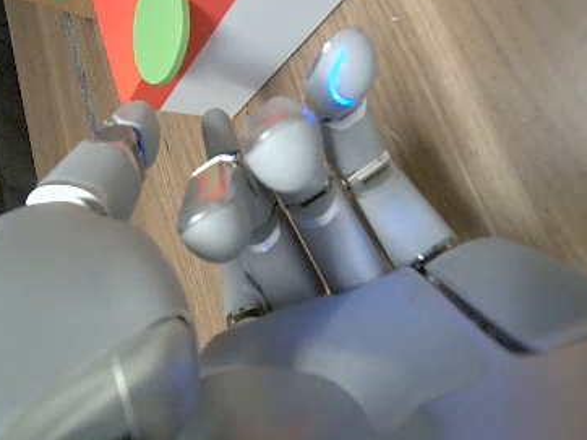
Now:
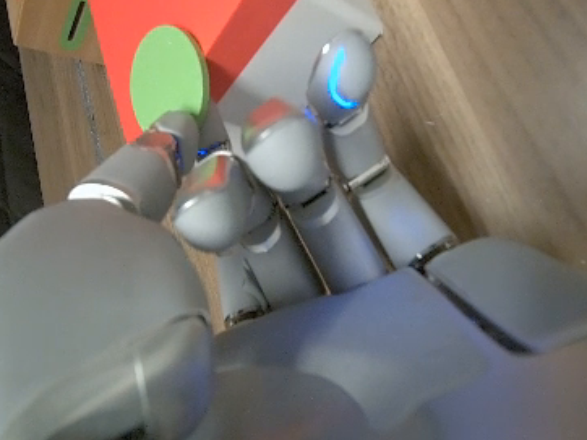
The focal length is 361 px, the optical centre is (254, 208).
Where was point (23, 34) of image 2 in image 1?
out of view
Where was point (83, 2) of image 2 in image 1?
out of view
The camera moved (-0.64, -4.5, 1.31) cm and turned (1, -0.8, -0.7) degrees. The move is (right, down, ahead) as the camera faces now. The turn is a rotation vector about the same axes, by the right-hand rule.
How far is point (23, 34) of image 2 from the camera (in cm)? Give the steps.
Same point in image 1: out of view, so can't triangulate
Estimated depth ~ 34.0 cm
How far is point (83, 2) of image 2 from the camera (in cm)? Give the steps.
Same point in image 1: out of view, so can't triangulate
Estimated depth ~ 32.7 cm
